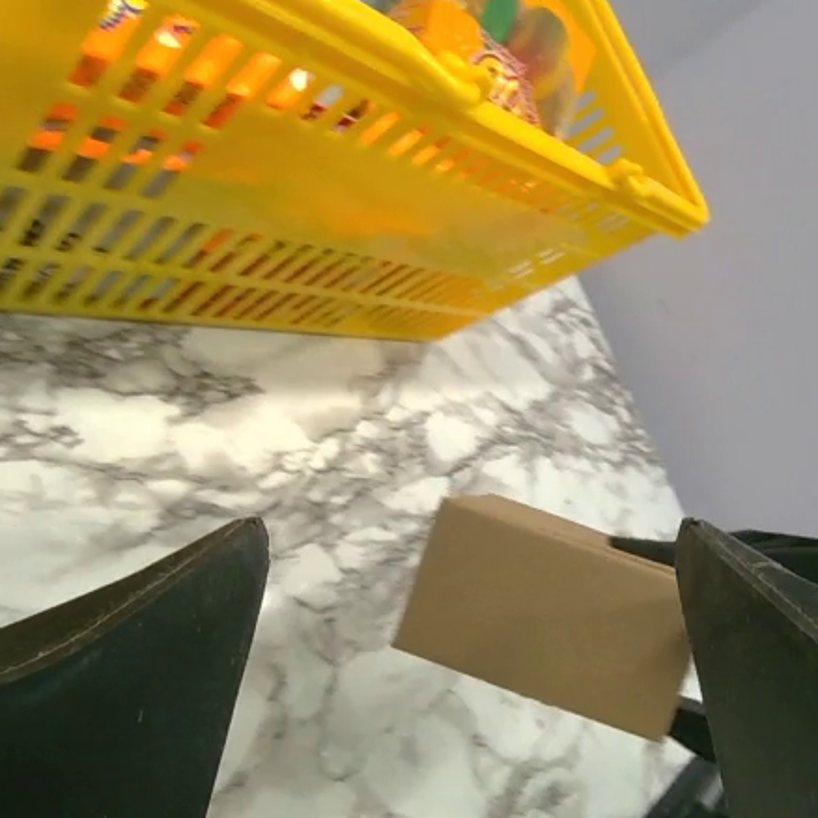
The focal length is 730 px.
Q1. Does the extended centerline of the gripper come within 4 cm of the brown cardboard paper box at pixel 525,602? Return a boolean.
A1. false

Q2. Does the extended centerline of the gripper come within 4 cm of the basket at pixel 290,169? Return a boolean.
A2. false

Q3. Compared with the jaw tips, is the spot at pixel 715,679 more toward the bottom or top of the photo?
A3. bottom

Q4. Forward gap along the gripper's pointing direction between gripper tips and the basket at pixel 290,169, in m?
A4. about 0.197 m

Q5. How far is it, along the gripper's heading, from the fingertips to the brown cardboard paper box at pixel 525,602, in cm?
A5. about 2.8 cm

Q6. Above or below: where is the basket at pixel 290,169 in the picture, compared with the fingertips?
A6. above

